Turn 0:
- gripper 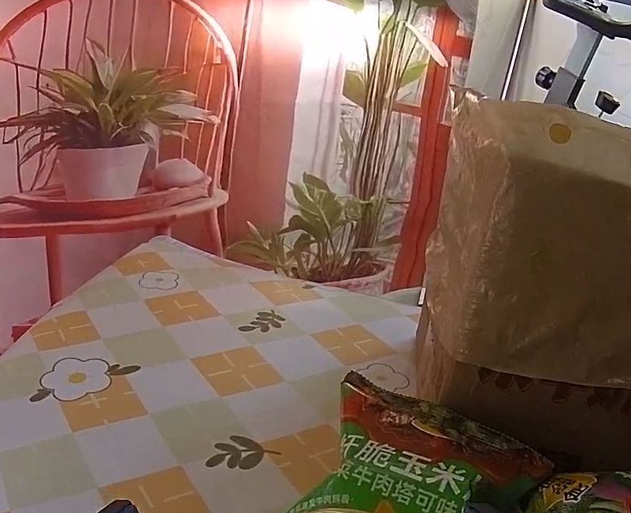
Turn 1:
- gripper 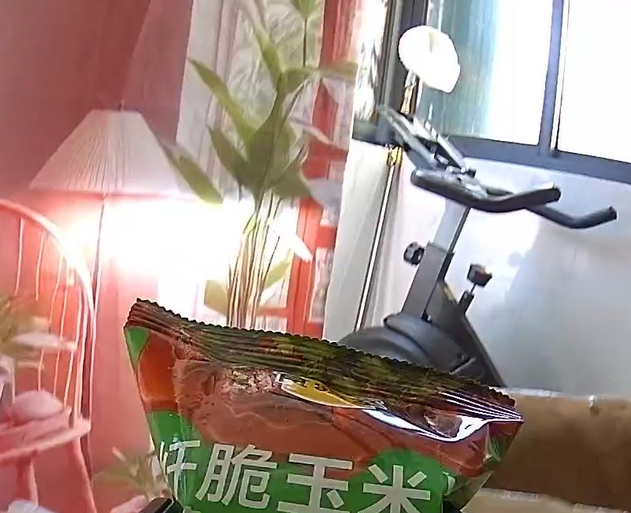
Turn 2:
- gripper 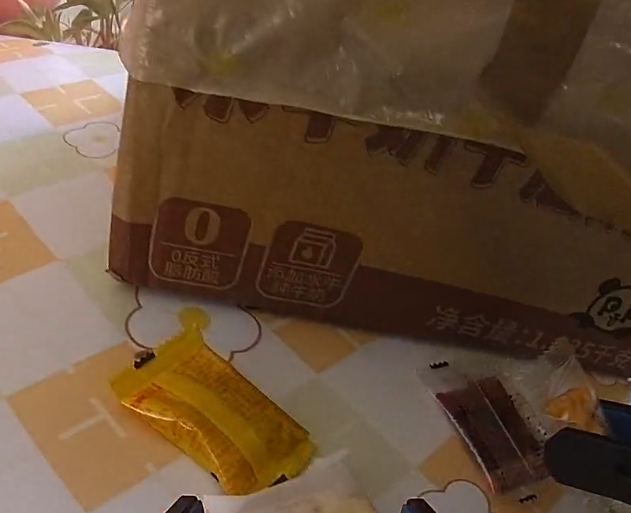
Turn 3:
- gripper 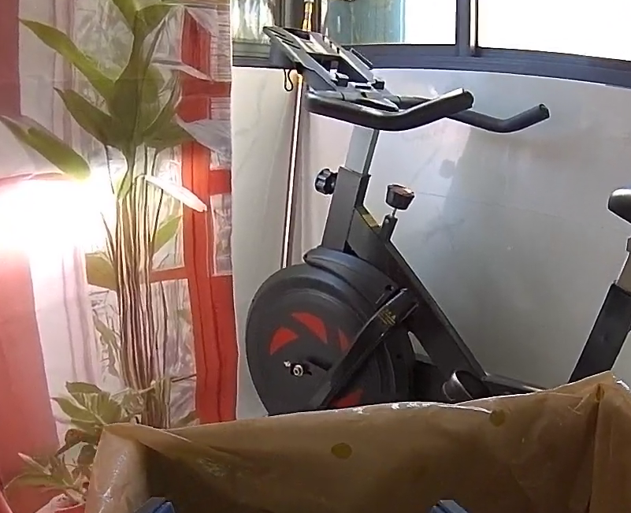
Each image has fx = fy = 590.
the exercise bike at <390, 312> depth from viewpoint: 44.4 in
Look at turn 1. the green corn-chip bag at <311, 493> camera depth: 4.7 in
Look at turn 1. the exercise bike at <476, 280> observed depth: 47.9 in
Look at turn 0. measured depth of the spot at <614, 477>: 9.8 in
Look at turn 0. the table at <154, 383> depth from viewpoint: 16.2 in
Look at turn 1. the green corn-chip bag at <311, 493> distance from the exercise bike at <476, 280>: 45.2 in
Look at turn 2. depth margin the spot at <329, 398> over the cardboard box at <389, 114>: 1.6 in
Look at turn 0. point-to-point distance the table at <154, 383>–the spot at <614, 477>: 12.4 in
